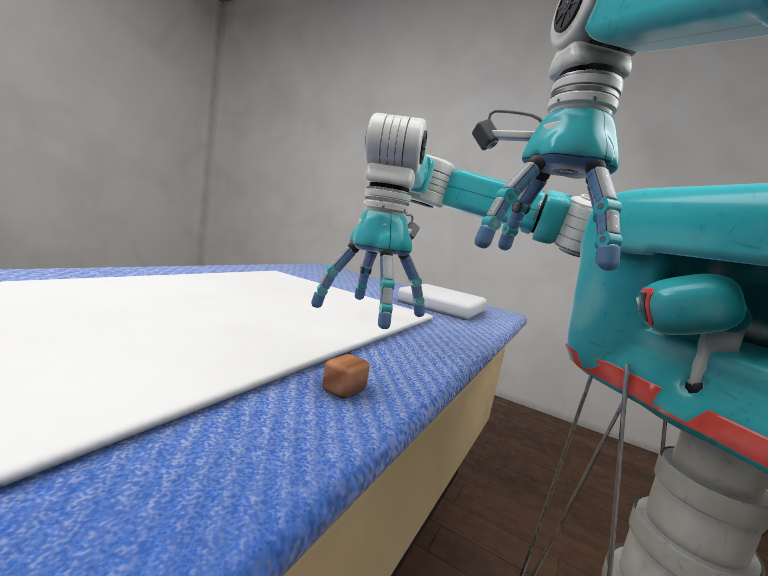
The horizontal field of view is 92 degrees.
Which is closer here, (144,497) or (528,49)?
(144,497)

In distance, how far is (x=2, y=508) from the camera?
0.260 m

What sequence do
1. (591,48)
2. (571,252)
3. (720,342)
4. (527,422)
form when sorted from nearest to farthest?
(591,48) < (720,342) < (571,252) < (527,422)

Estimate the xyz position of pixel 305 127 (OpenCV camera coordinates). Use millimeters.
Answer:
(-644, -1317, 3062)

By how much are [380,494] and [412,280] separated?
311 mm

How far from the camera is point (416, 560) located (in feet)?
3.730

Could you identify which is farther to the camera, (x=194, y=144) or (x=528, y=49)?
(x=194, y=144)

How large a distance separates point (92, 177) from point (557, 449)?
3.681 m

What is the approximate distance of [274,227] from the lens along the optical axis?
3.303 metres

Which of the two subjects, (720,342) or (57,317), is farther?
(57,317)

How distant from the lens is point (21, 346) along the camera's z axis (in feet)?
1.511

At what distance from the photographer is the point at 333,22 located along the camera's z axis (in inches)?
112.70

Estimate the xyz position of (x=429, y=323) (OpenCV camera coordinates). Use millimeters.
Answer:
(120, 94, 984)

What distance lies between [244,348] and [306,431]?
8.50 inches

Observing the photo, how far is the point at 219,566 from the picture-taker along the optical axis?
24.5 centimetres

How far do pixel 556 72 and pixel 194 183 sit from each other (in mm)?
3878

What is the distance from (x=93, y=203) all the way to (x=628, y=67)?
361.5 centimetres

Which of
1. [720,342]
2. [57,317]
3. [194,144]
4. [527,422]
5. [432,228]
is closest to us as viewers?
[720,342]

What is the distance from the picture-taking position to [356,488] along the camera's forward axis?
1.182 feet

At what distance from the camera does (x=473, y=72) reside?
2386 mm

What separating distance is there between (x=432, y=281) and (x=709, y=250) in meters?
2.197

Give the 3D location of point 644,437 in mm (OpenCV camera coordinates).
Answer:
(1451, 833, 2078)

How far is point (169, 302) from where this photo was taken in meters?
0.735
